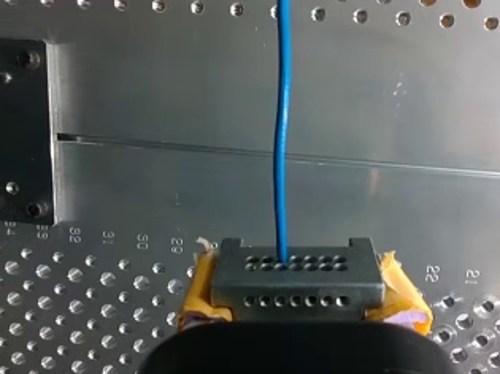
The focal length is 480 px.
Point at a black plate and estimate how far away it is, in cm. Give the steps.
Pixel: (7, 130)
Opposite edges: (3, 39), (14, 221)
Size in pixels = sqrt((14 - 3)^2 + (221 - 39)^2) = 182 px
Actual size ≈ 9.8 cm
Depth = focal length * actual size / size in pixels = 480 * 9.8 / 182 = 25.8 cm
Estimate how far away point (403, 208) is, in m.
0.247
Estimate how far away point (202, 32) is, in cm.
24.0
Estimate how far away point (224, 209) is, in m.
0.260
